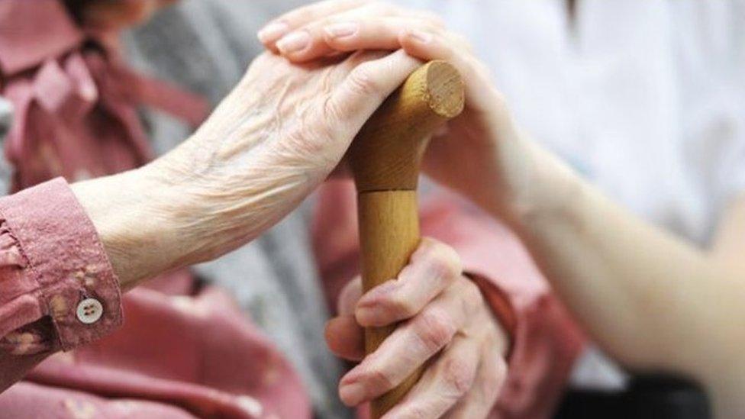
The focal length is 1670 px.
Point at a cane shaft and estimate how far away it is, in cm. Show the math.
Location: (398, 183)
Opposite edges: (373, 415), (425, 64)
Span in the image = √((425 - 373)² + (415 - 64)²) = 355 px
Actual span ≈ 16.0 cm
Distance from the camera = focal length × actual span / span in the image = 1670 × 16.0 / 355 = 75.3 cm
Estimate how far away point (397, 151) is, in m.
0.75
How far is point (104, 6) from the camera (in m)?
0.96
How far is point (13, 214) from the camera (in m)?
0.68
